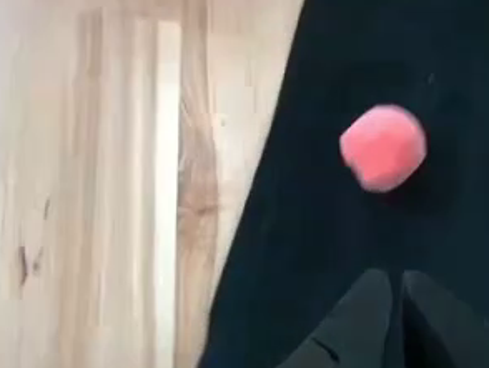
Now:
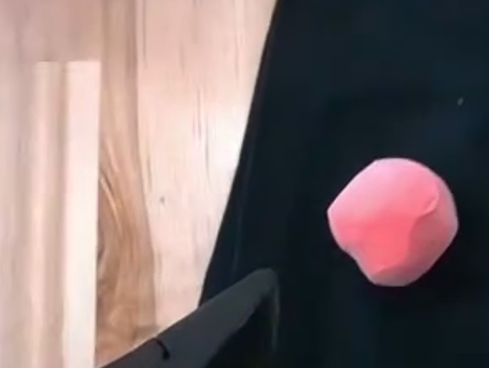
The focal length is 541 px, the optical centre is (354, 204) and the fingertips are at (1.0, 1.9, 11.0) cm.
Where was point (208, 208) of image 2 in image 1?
[256, 132]
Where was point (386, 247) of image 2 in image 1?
[377, 165]
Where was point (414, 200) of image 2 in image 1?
[399, 136]
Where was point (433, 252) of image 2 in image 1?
[407, 171]
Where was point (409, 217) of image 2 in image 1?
[395, 146]
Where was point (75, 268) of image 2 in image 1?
[163, 163]
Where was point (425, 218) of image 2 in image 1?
[405, 148]
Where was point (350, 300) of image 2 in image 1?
[350, 199]
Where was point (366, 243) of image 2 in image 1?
[364, 162]
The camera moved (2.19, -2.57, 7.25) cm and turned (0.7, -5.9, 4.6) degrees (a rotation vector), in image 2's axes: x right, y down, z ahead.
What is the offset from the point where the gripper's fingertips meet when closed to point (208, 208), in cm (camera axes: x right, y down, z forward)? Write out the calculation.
Same point in image 1: (256, 132)
Lens distortion: small
Without the rotation = (256, 132) rotated by (-0.7, 5.9, -4.6) degrees = (308, 145)
Disparity in x = 308 - 208 = 100 px
Pixels from centre = 308 - 354 = -46 px
Depth = (focal length · move right - pixels from centre · move ahead) / disparity = (541 · 2.19 - (-46) · 7.25) / 100 = (1184.79 - (-333.5)) / 100 = 1518.29 / 100 = 15.2 cm
Right of the camera = (x - centre x) · depth / focal length = (208 - 354) · 15.2 / 541 = -4.1 cm
Down from the camera = (y - centre y) · depth / focal length = (208 - 204) · 15.2 / 541 = 0.1 cm
From the fingertips = (right, down, depth) - fingertips = (-4.1, 0.1, 15.2) - (1.0, 1.9, 11.0) = (-5.1, -1.8, 4.2) cm
Between the fingers? no
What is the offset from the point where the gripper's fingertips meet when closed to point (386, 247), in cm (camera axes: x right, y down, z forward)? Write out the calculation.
Same point in image 1: (377, 165)
Lens distortion: small
Without the rotation = (377, 165) rotated by (-0.7, 5.9, -4.6) degrees = (430, 167)
Disparity in y = 167 - 247 = -80 px
Pixels from centre = 167 - 204 = -37 px
Depth = (focal length · move down - pixels from centre · move ahead) / disparity = (541 · (-2.57) - (-37) · 7.25) / (-80) = (-1390.37 - (-268.25)) / (-80) = -1122.12 / (-80) = 14.0 cm
Right of the camera = (x - centre x) · depth / focal length = (386 - 354) · 14.0 / 541 = 0.8 cm
Down from the camera = (y - centre y) · depth / focal length = (247 - 204) · 14.0 / 541 = 1.1 cm
From the fingertips = (right, down, depth) - fingertips = (0.8, 1.1, 14.0) - (1.0, 1.9, 11.0) = (-0.2, -0.8, 3.0) cm
Between the fingers? no
